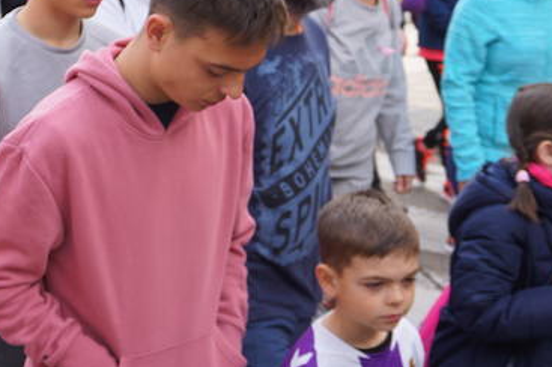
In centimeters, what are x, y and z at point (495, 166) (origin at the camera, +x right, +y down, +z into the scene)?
(62, -5, 395)

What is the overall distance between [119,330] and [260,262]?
107 centimetres

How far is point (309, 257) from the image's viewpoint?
3.97 meters

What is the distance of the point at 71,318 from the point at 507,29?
356 cm

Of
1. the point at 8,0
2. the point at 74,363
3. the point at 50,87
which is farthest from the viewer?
the point at 8,0

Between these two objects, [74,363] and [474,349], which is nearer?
[74,363]

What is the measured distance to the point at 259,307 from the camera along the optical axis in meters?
3.95

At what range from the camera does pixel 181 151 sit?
9.68 feet

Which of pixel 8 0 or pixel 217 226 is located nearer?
pixel 217 226

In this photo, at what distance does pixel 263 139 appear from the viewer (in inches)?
155

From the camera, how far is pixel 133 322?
291 centimetres

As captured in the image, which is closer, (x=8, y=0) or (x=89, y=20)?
(x=89, y=20)

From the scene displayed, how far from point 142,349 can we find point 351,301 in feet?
2.07

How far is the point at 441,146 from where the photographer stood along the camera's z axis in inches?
337

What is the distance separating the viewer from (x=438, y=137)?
8.63 m

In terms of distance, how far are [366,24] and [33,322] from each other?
2605mm

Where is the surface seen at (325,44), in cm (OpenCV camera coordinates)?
(16, -44, 431)

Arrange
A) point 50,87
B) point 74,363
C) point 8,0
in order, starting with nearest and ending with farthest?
point 74,363 → point 50,87 → point 8,0

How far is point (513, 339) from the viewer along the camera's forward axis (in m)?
3.73

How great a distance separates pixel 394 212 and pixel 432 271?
3884 millimetres

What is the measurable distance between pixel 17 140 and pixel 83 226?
0.23m

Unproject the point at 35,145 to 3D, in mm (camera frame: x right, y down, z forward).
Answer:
(-509, -82, 2816)

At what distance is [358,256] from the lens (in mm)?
3362
